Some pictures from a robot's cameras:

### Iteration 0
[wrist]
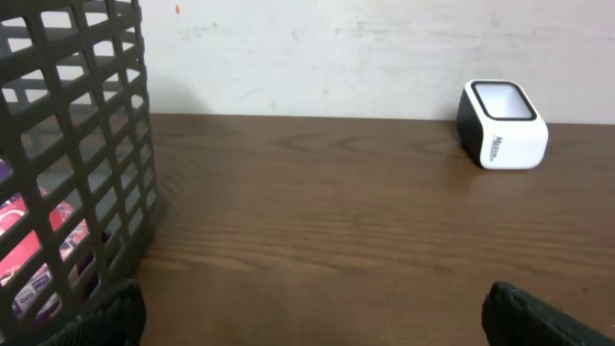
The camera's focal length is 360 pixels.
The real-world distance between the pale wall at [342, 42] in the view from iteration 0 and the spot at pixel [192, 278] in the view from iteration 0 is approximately 16 inches.

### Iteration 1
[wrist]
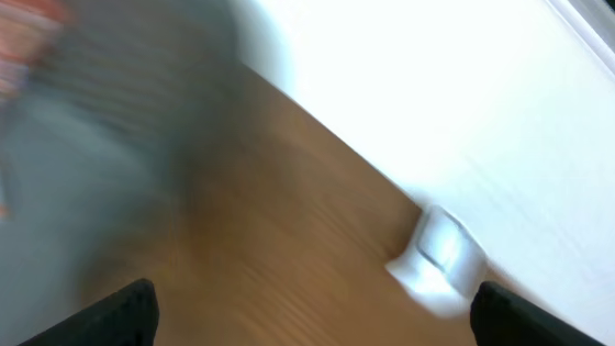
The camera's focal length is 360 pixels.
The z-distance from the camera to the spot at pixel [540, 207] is 22 inches.
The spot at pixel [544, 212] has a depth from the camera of 22 inches.
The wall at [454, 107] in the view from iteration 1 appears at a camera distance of 19 inches.
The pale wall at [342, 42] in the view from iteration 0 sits 21 inches from the camera.
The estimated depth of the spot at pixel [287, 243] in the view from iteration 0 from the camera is 14 inches.
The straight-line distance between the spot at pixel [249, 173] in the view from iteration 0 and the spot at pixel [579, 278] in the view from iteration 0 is 14 inches.
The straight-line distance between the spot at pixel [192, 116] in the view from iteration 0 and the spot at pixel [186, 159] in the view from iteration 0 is 6 inches.
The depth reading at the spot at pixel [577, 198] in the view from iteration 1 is 20 inches.
